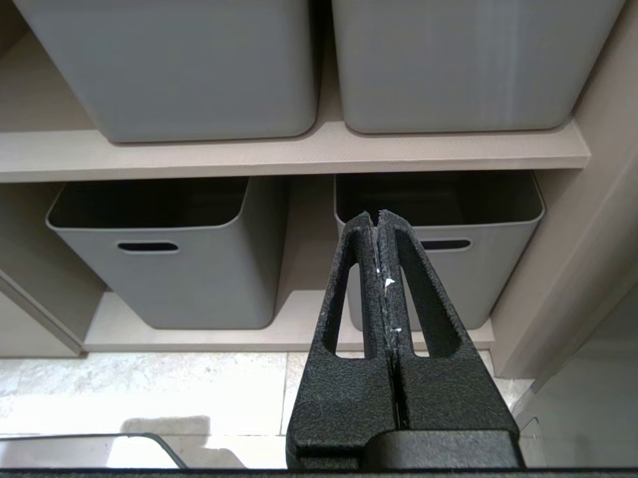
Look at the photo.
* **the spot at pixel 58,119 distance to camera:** 52 centimeters
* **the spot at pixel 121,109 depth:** 43 centimeters
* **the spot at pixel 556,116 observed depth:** 40 centimeters
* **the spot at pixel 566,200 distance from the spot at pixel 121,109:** 47 centimeters
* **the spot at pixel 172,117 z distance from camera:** 44 centimeters
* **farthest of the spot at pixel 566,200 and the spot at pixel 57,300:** the spot at pixel 57,300
